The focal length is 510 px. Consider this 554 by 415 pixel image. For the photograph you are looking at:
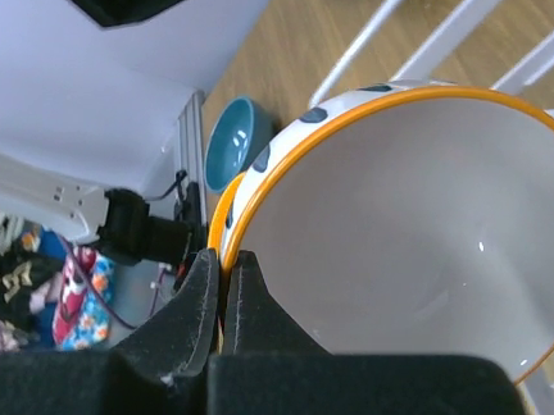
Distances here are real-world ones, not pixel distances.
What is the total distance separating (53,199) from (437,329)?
0.484 metres

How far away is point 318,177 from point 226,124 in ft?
1.528

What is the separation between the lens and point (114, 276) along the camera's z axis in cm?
91.4

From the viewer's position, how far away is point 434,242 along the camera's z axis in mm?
185

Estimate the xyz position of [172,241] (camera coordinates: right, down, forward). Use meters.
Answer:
(-0.140, 0.045, 0.667)

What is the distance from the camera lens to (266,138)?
0.540 meters

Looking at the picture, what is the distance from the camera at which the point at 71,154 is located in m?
0.932

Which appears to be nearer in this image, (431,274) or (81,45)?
(431,274)

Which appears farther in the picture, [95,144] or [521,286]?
[95,144]

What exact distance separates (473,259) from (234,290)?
0.357ft

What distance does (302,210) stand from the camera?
0.171 metres

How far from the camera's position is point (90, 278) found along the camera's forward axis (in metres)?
0.884

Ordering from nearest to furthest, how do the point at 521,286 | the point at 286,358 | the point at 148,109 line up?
the point at 286,358
the point at 521,286
the point at 148,109

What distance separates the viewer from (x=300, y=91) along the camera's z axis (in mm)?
547

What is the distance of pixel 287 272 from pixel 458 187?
6.5 centimetres

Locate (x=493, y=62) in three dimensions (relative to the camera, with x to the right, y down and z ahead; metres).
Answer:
(0.143, -0.097, 0.337)

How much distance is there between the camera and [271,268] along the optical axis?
0.558ft

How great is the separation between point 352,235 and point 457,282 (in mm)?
42

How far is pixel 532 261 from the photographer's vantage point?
0.173 metres

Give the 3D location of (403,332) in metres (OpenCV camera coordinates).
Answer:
(0.045, 0.045, 0.184)

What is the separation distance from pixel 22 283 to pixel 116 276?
981mm

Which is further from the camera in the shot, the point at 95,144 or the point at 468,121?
the point at 95,144

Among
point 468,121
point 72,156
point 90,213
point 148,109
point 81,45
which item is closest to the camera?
point 468,121
